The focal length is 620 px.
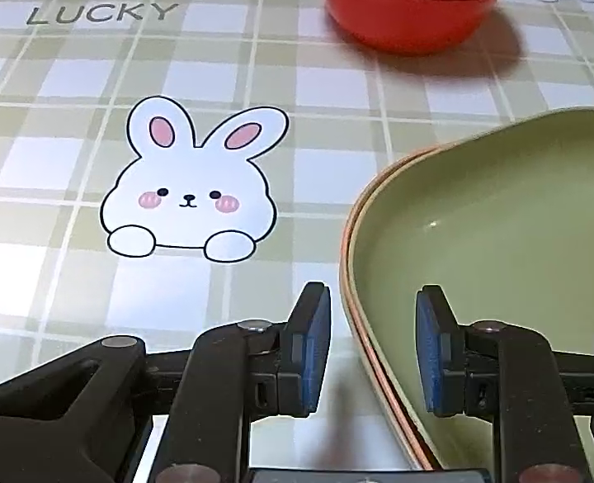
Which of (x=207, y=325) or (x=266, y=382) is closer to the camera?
(x=266, y=382)

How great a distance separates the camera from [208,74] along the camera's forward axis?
0.942ft

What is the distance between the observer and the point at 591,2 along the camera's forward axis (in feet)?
1.21

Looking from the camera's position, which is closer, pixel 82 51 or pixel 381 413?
pixel 381 413

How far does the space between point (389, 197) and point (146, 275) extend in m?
0.09

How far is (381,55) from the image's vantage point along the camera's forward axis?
0.30 meters

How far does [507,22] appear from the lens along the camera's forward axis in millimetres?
337

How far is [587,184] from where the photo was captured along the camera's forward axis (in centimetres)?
22.3

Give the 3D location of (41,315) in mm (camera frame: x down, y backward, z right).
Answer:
(27, -199, -87)

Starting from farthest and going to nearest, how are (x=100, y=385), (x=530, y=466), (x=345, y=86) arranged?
1. (x=345, y=86)
2. (x=100, y=385)
3. (x=530, y=466)

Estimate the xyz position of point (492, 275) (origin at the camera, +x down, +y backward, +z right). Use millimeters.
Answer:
(12, -202, 64)

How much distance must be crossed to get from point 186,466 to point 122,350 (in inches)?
1.30

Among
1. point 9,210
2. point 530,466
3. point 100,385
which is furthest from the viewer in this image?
point 9,210

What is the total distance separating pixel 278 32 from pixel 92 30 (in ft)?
0.33

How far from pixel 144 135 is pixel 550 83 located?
203mm

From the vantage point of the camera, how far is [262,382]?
0.328 ft

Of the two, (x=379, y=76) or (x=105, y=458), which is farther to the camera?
(x=379, y=76)

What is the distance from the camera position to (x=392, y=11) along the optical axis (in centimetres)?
26.5

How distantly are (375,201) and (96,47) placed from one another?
188 mm

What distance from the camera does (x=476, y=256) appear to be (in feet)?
0.68

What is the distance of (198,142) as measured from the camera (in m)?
0.26

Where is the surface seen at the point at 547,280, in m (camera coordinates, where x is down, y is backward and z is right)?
(0.015, -0.201, 0.084)

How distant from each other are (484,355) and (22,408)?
7.3cm
